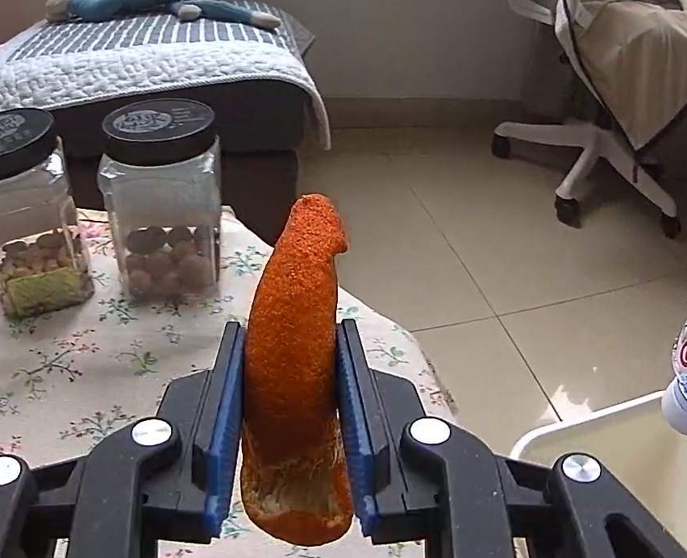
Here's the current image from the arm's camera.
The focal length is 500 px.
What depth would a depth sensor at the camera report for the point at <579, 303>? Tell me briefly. Depth: 34.2 inches.
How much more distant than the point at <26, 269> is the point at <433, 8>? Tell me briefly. Looks like 32.6 inches.
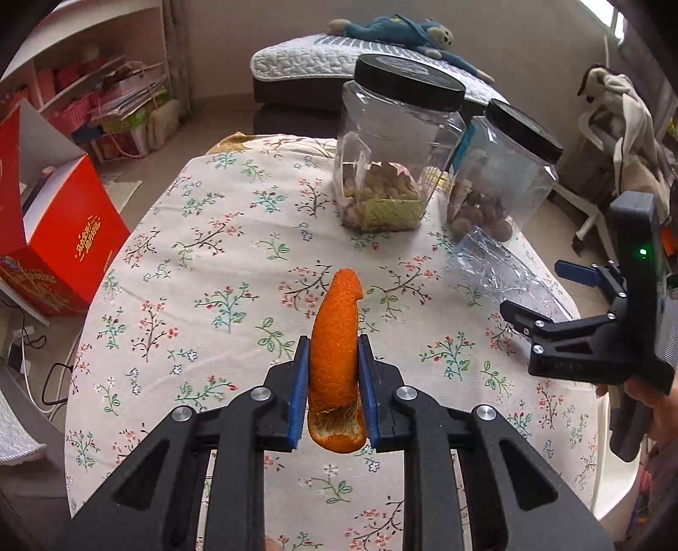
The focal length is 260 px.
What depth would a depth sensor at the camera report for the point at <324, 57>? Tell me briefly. Depth: 13.8 inches.
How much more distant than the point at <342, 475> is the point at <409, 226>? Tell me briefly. Looks like 4.6 inches.
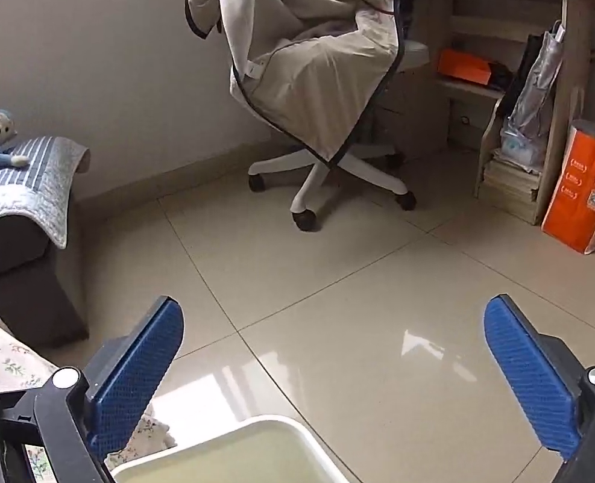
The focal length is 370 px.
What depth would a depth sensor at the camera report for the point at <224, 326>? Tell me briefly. Depth: 31.1 inches.
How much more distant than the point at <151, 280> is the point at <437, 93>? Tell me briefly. Looks like 15.1 inches.
